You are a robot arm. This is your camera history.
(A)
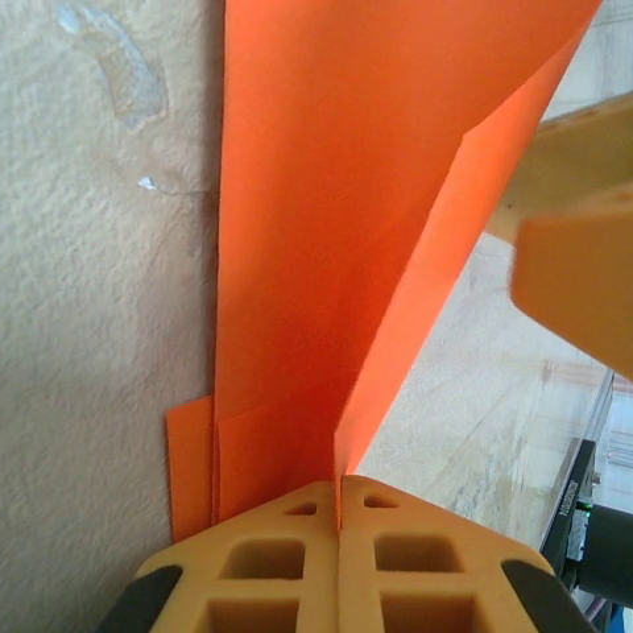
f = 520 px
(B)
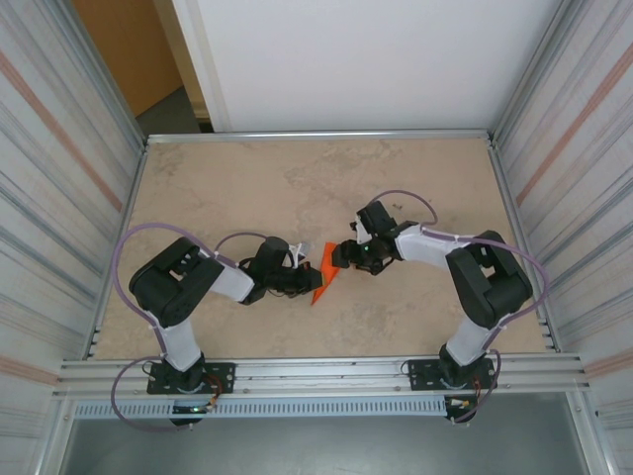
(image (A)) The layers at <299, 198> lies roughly 0.054m from the fingertips.
